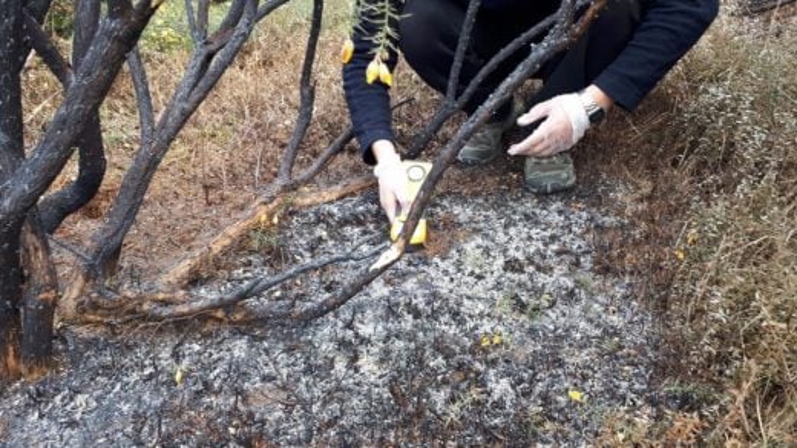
How far off is the burnt branch near (255, 287) from the grey sneaker near (489, 138)? [feet] Roughly is fine. Just the number. -> 3
